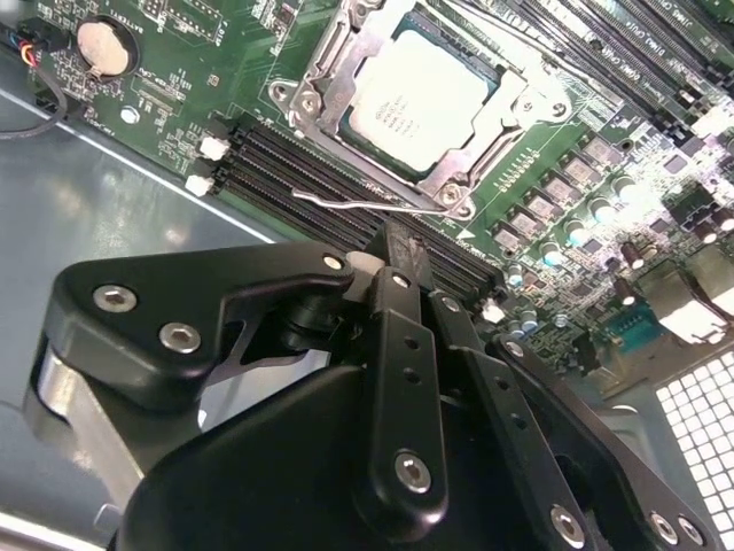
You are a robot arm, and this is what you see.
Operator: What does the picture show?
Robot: A black robotic hand reaches over a green computer circuit board inside a metal case.
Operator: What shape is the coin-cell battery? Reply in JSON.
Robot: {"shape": "round"}
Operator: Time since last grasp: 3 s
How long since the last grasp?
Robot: It has been 3 seconds since the last grasp.
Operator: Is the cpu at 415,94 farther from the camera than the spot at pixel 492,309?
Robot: No.
